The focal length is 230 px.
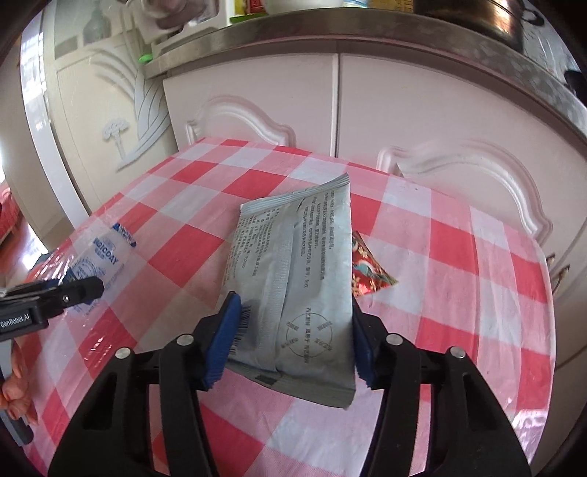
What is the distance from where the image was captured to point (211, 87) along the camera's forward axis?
0.309 metres

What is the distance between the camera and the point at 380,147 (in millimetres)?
248

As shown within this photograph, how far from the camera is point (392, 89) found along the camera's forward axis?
0.624ft

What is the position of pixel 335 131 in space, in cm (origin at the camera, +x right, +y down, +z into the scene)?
(5.9, -14.3, 26.9)

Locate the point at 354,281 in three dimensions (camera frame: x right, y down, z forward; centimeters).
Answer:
(4.2, 2.8, 14.1)

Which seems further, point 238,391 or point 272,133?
point 272,133

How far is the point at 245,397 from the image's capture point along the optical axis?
103mm

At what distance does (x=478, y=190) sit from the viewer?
200 millimetres

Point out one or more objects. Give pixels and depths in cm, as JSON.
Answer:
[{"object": "grey packet", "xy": [297, 278], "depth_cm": 11.4}]

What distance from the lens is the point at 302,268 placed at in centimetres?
11.6

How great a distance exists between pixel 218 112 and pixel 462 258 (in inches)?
16.46

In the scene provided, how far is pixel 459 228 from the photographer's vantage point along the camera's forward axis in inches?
7.20

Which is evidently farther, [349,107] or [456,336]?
[349,107]

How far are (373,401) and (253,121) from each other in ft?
1.230

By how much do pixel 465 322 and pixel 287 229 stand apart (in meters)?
0.147

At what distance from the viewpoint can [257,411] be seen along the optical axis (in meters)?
0.097

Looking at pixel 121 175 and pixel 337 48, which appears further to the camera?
pixel 121 175

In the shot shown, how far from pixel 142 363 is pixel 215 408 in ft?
0.204
